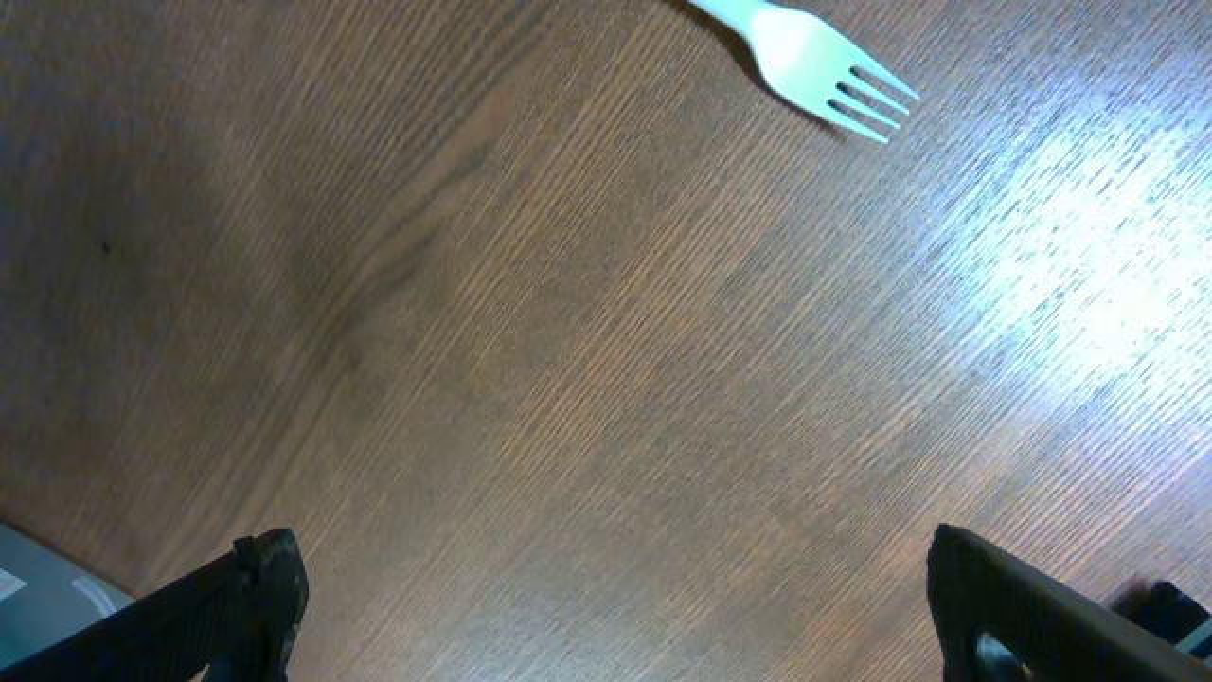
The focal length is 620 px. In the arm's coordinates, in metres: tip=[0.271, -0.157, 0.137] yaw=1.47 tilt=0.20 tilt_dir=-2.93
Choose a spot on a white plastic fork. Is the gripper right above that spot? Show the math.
White plastic fork: pixel (809, 59)
Where the gripper would land: (626, 339)
Gap right in the picture ≈ 0.060 m
Gap up in the picture ≈ 0.100 m
Picture right, in the arm's axes = (cos(yaw), sin(yaw)) = (cos(1.47), sin(1.47)) = (0.101, 0.995)
Picture up, in the arm's axes = (-sin(yaw), cos(yaw)) = (-0.995, 0.101)
Move = gap right · picture right + gap up · picture up = 0.060 · (0.101, 0.995) + 0.100 · (-0.995, 0.101) = (-0.093, 0.070) m
New position = tip + move = (0.271, -0.157) + (-0.093, 0.070) = (0.178, -0.087) m
Distance to move = √((-0.093)² + 0.070²) = 0.116 m
Lined up (within 0.02 m)? 0.116 ≥ 0.02, so no
